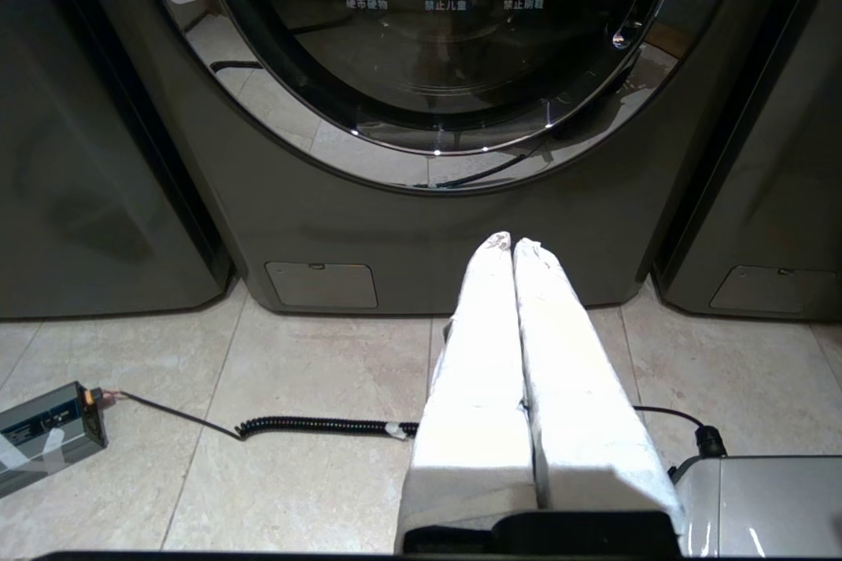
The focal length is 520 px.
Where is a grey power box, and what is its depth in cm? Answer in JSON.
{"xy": [42, 435], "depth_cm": 70.2}
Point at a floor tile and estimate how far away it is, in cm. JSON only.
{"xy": [98, 506], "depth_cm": 69.4}
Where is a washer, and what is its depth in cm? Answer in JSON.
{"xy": [396, 127], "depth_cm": 59.1}
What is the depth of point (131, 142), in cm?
63.6
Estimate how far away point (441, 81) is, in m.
0.555
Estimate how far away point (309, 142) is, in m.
0.587
